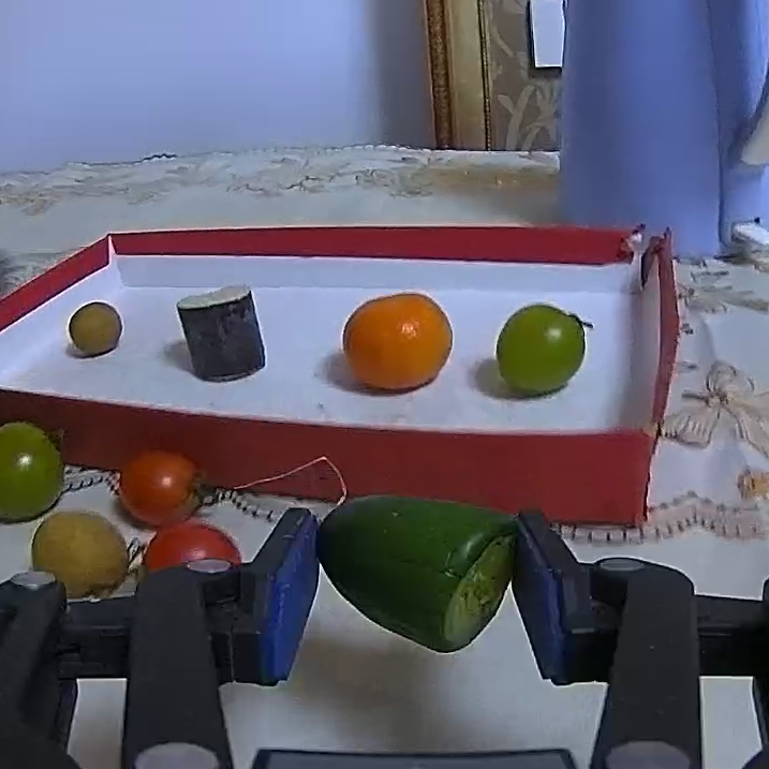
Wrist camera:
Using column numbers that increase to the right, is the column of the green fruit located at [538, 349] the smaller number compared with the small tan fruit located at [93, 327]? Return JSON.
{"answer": "no"}
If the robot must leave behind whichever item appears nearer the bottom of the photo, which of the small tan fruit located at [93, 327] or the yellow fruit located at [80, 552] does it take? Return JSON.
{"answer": "the small tan fruit"}
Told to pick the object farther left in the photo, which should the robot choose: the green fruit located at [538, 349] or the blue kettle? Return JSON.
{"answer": "the green fruit"}
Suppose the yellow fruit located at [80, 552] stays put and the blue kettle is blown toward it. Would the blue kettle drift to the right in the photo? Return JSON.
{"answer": "no"}
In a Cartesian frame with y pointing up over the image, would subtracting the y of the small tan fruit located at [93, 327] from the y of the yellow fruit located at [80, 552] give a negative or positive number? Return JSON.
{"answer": "negative"}
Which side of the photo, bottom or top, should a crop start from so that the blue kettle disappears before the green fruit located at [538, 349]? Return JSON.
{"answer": "top"}
